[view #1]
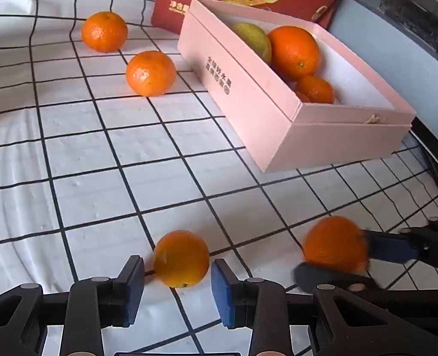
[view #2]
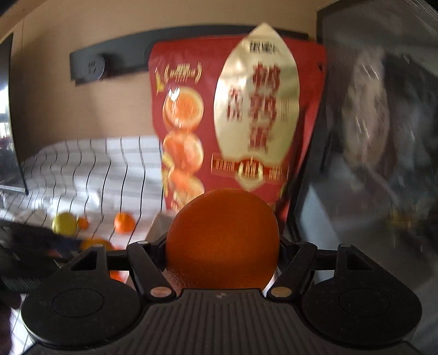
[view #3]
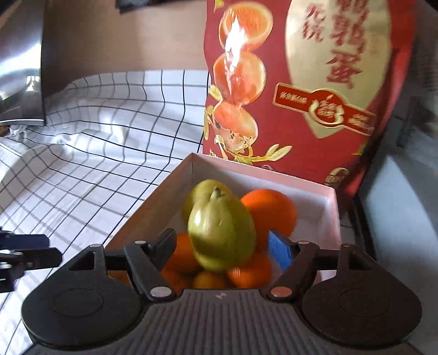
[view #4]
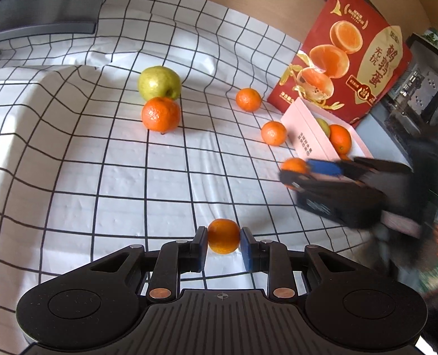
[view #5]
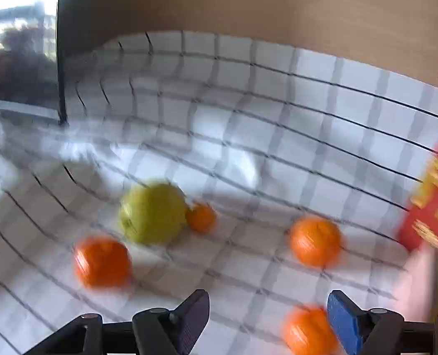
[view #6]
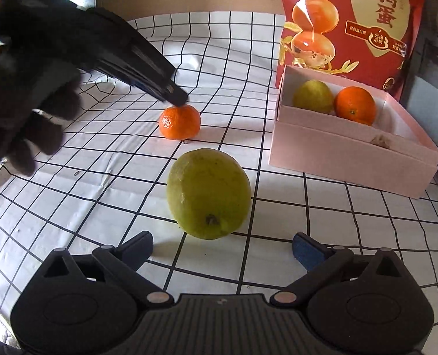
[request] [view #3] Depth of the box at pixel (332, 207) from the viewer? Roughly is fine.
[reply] It's about 8in away.
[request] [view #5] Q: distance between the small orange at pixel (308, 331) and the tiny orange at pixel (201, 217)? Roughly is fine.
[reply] I get 6in.
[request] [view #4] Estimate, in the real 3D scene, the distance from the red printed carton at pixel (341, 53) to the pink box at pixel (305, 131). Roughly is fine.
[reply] It's about 8in.
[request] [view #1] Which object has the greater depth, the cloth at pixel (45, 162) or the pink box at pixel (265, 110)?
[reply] The pink box, I'd say.
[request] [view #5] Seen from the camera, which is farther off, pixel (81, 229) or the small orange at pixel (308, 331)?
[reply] The more distant is pixel (81, 229).
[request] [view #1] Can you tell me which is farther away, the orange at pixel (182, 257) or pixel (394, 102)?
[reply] The farther one is pixel (394, 102).
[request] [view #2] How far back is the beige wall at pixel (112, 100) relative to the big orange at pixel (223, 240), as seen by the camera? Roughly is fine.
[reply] I'd say 11in.
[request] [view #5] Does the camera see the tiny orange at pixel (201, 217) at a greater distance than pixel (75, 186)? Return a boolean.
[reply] False
